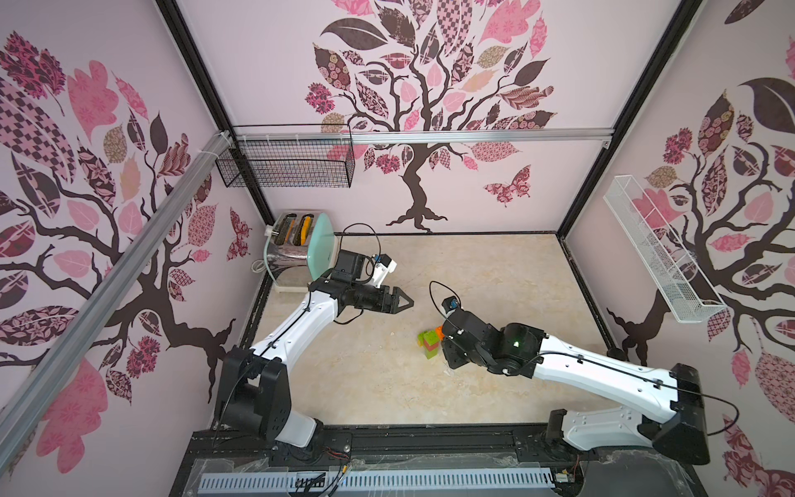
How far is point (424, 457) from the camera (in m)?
0.741
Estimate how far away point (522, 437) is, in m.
0.772
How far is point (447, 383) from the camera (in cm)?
85.9
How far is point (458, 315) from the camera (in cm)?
56.5
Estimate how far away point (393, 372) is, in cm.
88.0
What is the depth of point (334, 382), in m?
0.869
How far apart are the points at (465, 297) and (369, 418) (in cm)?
49.1
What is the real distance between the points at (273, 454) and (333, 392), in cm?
19.5
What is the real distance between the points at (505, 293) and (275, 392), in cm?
82.7
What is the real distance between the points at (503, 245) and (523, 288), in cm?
20.9
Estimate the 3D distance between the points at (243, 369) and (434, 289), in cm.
69.4
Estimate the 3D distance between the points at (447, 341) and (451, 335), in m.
0.106
